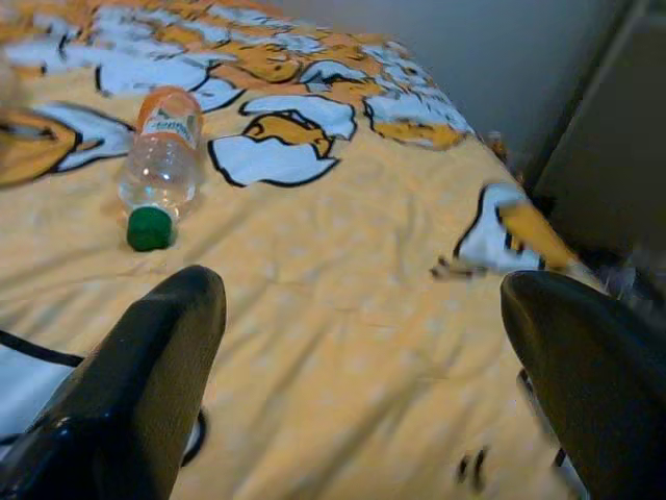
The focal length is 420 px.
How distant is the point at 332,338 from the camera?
10.32 inches

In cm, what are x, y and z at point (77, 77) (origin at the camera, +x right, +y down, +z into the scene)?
(-29.2, -19.2, 48.1)

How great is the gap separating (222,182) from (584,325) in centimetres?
32.1

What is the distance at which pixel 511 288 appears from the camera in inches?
3.96

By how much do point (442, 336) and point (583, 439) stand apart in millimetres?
205

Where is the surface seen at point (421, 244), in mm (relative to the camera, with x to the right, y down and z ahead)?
(72, -2, 346)

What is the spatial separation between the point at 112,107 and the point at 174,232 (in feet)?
0.71

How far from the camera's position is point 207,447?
0.713 feet

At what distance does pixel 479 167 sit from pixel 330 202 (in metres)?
0.22

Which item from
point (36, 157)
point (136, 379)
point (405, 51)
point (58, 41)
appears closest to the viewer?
point (136, 379)

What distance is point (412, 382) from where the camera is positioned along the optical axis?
252 millimetres

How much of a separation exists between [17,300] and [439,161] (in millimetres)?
405

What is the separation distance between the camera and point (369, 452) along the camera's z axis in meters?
0.23

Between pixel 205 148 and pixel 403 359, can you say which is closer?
pixel 403 359

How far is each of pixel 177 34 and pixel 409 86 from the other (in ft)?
1.43

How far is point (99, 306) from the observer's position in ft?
0.81

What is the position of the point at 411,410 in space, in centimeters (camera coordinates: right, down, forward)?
(4.5, 9.5, 24.5)

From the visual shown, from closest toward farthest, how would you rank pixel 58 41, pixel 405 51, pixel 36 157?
pixel 36 157
pixel 58 41
pixel 405 51

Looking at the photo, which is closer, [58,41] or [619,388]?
[619,388]

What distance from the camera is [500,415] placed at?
25.5cm

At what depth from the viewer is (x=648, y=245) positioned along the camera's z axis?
1.05 meters

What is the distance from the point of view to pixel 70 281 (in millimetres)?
254
